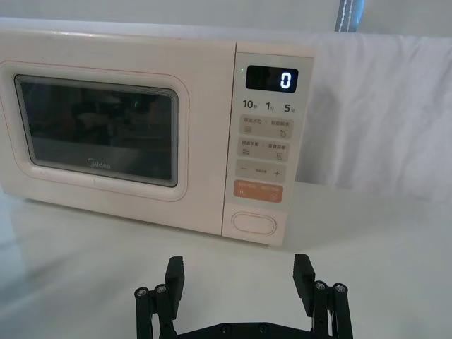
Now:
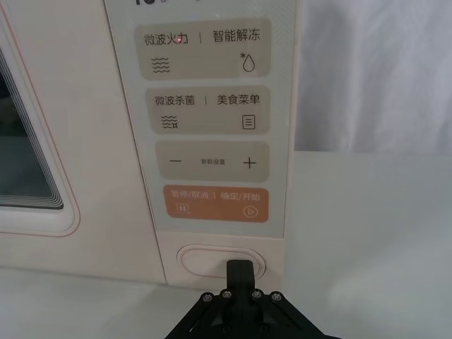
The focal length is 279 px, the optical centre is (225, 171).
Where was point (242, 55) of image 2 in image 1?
[281, 130]
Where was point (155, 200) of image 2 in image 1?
[228, 186]
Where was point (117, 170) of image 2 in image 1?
[214, 170]
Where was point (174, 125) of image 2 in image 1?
[247, 153]
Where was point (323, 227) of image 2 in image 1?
[307, 224]
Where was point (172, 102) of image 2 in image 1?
[249, 144]
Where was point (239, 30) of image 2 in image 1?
[281, 122]
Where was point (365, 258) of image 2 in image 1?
[329, 241]
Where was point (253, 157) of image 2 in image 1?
[278, 171]
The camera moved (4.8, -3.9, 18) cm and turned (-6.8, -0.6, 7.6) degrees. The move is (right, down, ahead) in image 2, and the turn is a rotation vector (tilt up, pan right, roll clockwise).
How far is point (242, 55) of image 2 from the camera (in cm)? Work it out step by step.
Match in image 1: (281, 130)
Lens distortion: small
Without the rotation = (281, 130) rotated by (6.8, 0.6, -7.6) degrees = (277, 88)
Parallax in x = 277 - 242 = 35 px
Pixels from centre = 277 - 225 = 52 px
Depth = (focal length * move right - pixels from centre * move ahead) / parallax = (279 * 4.8 - 52 * 18) / 35 = (1339.2 - 936) / 35 = 403.2 / 35 = 11.5 cm
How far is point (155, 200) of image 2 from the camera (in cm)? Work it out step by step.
Match in image 1: (228, 186)
Lens distortion: small
Without the rotation = (228, 186) rotated by (6.8, 0.6, -7.6) degrees = (231, 152)
Parallax in x = 231 - 155 = 76 px
Pixels from centre = 231 - 225 = 6 px
Depth = (focal length * move right - pixels from centre * move ahead) / parallax = (279 * 4.8 - 6 * 18) / 76 = (1339.2 - 108) / 76 = 1231.2 / 76 = 16.2 cm
